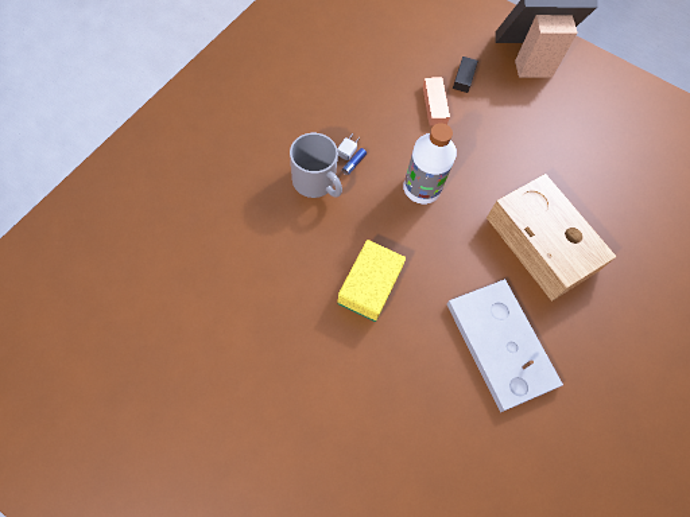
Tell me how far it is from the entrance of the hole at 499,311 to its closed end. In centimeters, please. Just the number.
0.4
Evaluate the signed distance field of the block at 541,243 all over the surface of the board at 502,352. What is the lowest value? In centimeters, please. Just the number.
4.8
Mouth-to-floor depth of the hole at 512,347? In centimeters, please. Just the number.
0.4
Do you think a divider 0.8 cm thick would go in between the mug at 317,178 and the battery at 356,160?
yes
